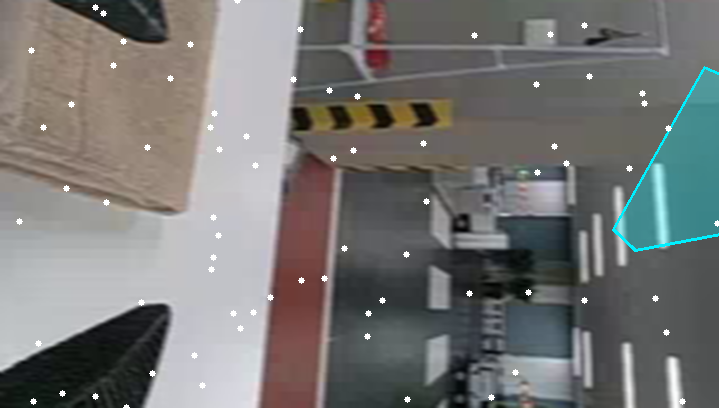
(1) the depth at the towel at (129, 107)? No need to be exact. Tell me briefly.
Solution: Looks like 0.3 meters.
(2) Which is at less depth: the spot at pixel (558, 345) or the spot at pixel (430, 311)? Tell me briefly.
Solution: The spot at pixel (430, 311), by the look of it.
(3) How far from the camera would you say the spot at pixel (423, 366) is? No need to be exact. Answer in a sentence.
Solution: It's 6.2 meters away.
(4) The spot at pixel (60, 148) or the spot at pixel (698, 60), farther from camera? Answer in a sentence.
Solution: The spot at pixel (698, 60) is further away.
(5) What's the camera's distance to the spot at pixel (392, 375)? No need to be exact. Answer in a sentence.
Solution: I'd estimate 4.7 meters.
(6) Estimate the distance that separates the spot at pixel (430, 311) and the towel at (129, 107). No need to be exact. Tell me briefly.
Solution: Just about 6.6 meters.
